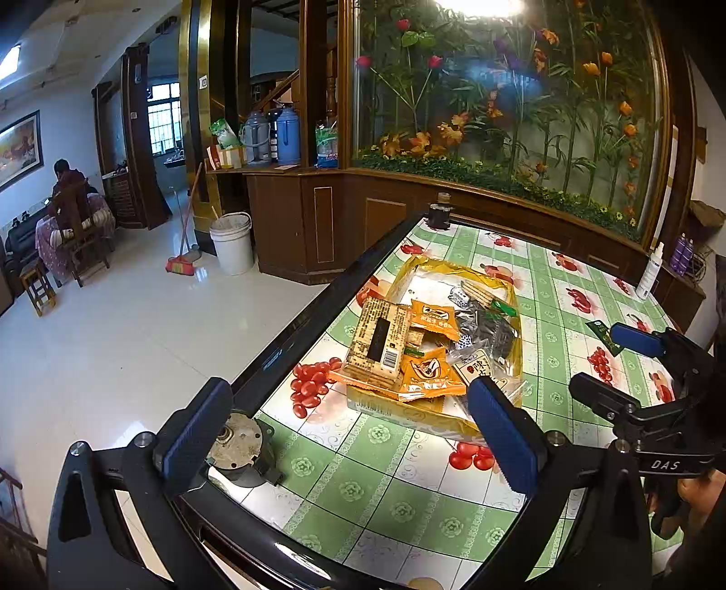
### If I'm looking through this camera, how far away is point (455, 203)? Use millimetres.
The camera is 1272 mm from point (455, 203).

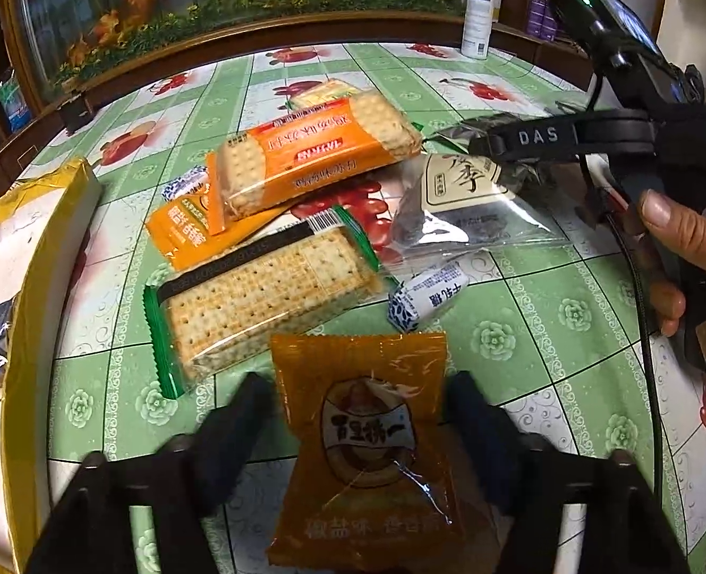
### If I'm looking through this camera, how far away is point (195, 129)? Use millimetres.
The camera is 258 mm from point (195, 129).

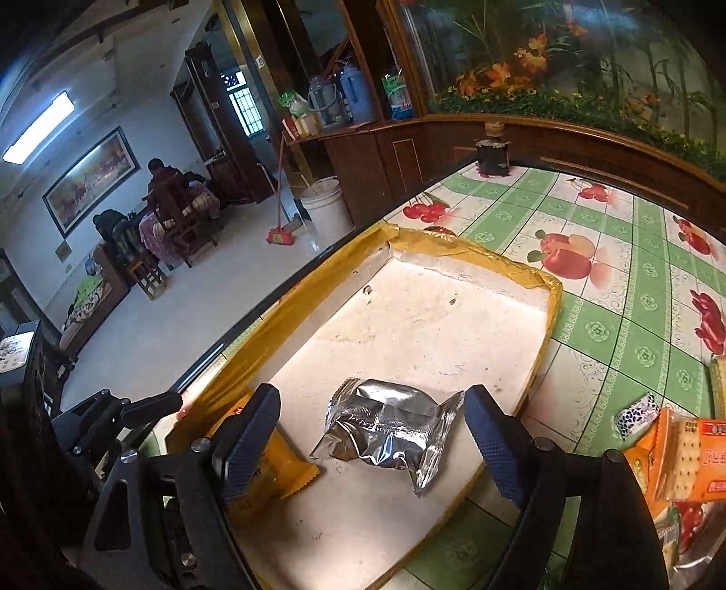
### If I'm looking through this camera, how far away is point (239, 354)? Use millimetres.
The camera is 209 mm from point (239, 354).

